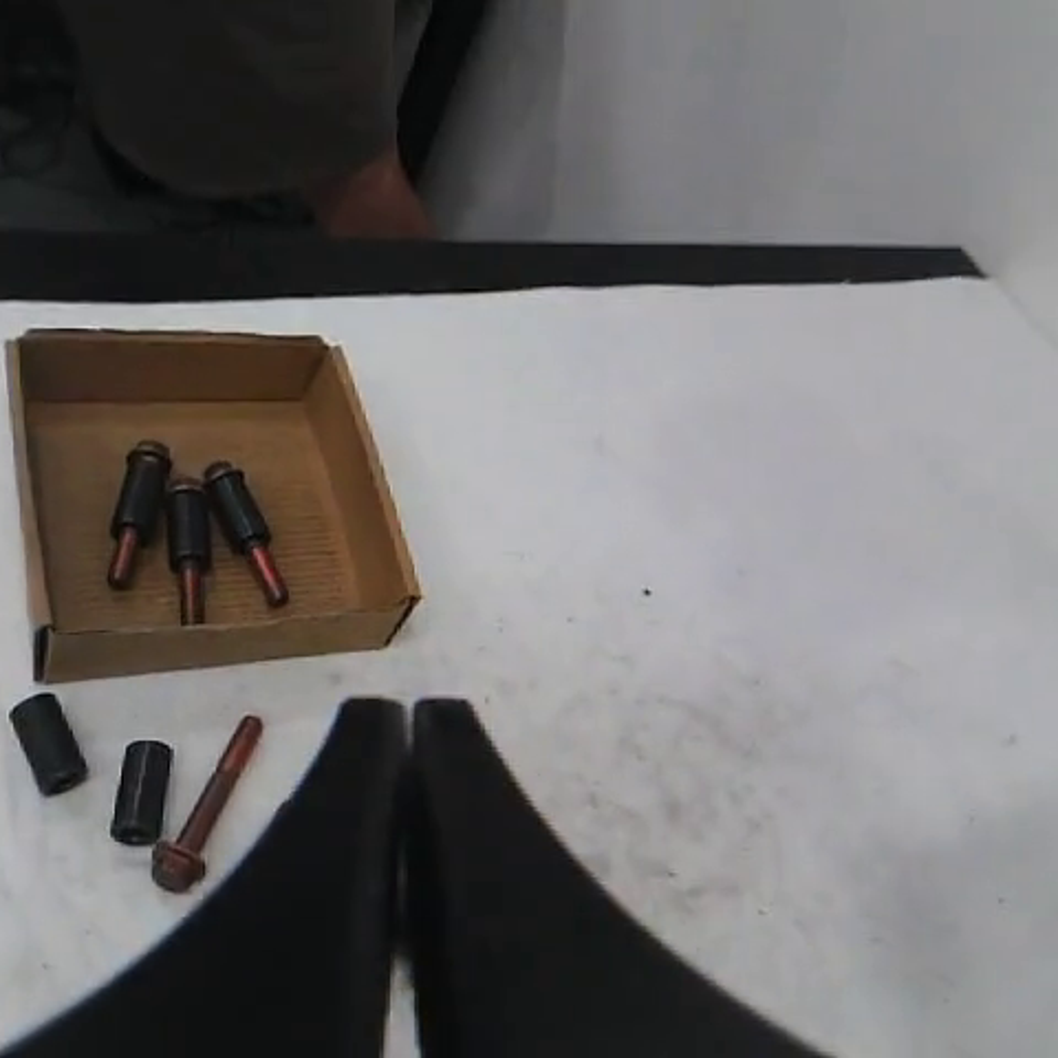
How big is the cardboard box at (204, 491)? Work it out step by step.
Actual size: about 15.6 cm
Edge pixels: (20, 509), (382, 475)
Size in the image = sqrt((382 - 20)^2 + (509 - 475)^2) = 364 px
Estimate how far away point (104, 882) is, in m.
0.39
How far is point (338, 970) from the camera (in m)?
0.07
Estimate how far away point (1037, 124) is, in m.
0.84
